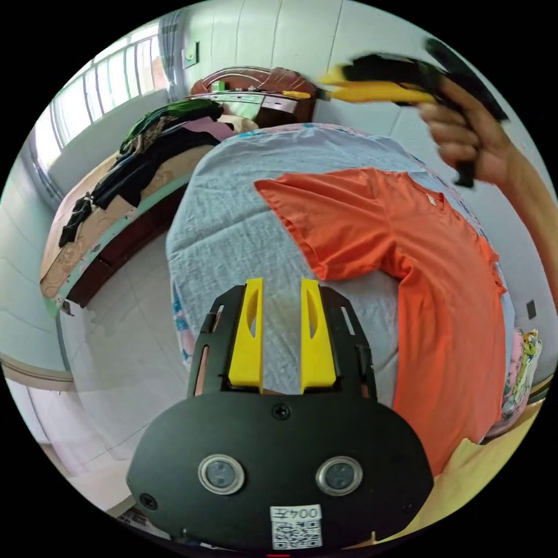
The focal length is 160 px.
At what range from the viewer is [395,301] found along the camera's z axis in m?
0.211

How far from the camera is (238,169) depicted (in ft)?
0.963

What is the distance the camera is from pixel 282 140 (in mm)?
356

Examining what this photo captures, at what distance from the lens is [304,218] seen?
0.247 meters

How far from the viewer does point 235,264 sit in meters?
0.208

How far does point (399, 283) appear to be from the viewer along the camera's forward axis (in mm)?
223

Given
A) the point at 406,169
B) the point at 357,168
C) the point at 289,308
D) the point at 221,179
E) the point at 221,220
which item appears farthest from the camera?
the point at 406,169

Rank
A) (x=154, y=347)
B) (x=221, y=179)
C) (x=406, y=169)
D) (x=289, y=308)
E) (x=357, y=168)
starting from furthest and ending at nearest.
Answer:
(x=154, y=347), (x=406, y=169), (x=357, y=168), (x=221, y=179), (x=289, y=308)

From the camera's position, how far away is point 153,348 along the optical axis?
2.913 ft

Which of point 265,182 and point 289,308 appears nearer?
point 289,308

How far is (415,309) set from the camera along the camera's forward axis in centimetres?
19.2

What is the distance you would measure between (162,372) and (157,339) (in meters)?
0.230

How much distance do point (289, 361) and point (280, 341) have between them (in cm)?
2.5

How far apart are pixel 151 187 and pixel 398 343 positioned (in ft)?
4.770

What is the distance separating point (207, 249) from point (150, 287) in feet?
4.069

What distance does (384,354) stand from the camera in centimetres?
17.9

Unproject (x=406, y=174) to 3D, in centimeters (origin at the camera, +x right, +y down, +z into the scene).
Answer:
(39.8, -34.6, 36.4)

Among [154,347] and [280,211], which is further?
[154,347]

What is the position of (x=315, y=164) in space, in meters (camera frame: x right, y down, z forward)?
(0.080, -0.283, 0.330)

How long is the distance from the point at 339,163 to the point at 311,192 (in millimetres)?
205

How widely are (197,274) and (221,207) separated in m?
0.125

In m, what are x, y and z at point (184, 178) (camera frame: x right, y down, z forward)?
(-0.715, -0.764, 0.936)

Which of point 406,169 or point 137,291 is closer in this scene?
point 406,169
